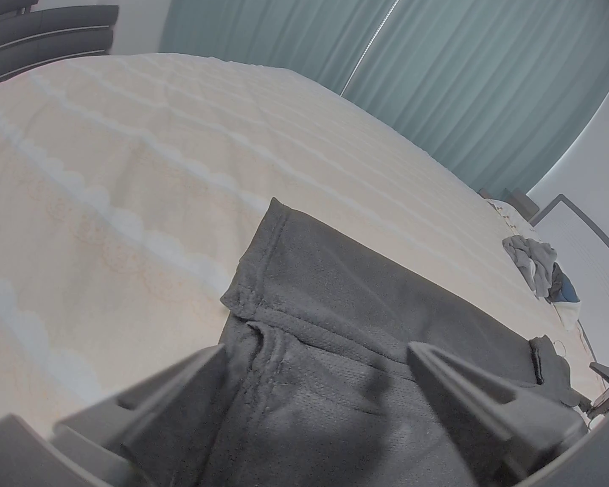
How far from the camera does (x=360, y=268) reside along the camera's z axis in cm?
16.0

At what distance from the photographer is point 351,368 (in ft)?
0.34

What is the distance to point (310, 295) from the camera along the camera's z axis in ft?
0.41

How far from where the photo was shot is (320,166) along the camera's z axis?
0.859 ft

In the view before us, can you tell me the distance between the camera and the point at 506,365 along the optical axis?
0.16 metres

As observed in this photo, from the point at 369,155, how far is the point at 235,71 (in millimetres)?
428

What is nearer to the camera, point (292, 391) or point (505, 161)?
point (292, 391)

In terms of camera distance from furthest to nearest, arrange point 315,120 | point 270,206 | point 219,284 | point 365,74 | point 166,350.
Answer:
point 365,74 → point 315,120 → point 270,206 → point 219,284 → point 166,350

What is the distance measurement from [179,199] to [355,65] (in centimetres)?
155.7

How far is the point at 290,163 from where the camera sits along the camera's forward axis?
233 mm

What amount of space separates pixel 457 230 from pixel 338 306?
1.218ft

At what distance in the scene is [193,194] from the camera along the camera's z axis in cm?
14.4

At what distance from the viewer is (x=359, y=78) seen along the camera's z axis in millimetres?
1197

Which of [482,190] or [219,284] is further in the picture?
[482,190]

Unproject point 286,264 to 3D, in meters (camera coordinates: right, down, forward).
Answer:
(-0.011, 0.012, 0.133)

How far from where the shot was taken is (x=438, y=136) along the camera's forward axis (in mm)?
1287

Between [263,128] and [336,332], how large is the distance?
0.853 ft

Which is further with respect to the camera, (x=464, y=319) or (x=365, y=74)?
(x=365, y=74)

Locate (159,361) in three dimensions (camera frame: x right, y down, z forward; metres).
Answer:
(-0.062, 0.049, 0.077)

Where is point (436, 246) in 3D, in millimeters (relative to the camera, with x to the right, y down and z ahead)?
(178, 4, 269)

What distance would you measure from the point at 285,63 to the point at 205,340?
1.71 metres

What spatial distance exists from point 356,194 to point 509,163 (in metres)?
1.87

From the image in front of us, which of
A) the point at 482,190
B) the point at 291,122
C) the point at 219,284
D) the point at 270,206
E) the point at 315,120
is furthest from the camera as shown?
the point at 482,190
